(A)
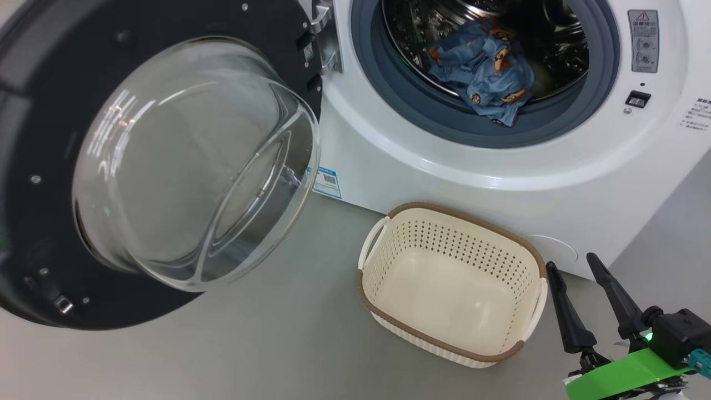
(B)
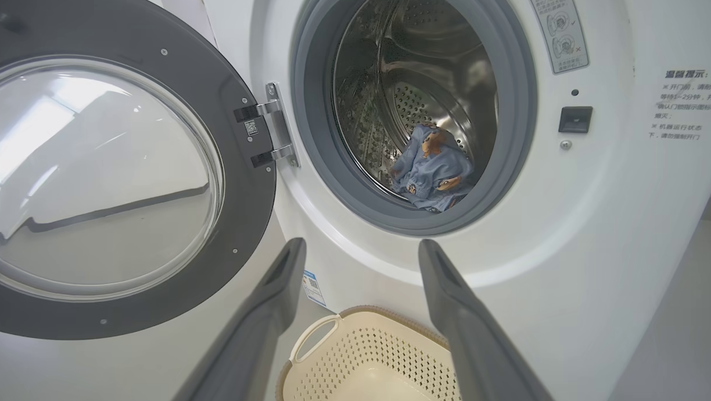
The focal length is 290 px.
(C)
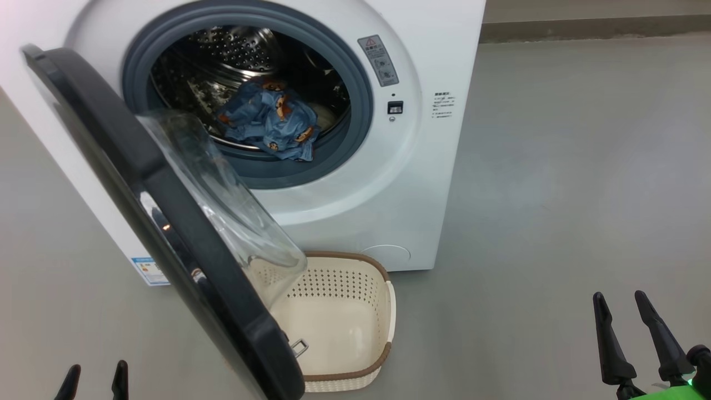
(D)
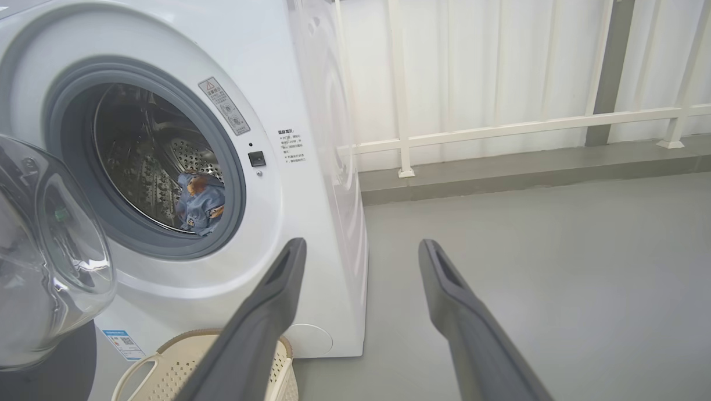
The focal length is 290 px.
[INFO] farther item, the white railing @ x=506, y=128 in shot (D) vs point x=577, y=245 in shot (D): The white railing @ x=506, y=128 in shot (D).
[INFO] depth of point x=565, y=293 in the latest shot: 0.69 m.
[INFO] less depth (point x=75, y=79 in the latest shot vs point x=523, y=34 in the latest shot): Point x=75, y=79 in the latest shot.
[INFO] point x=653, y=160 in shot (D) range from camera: 1.14 m.
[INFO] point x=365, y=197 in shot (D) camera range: 1.29 m.
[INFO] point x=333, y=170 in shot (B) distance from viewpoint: 0.49 m.
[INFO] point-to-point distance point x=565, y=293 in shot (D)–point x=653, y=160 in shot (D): 0.91 m.
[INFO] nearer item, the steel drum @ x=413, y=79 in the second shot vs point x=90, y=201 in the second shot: Point x=90, y=201 in the second shot.
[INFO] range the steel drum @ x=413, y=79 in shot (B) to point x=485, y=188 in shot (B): 0.47 m.
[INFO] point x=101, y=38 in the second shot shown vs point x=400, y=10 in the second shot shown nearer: Point x=101, y=38 in the second shot shown.
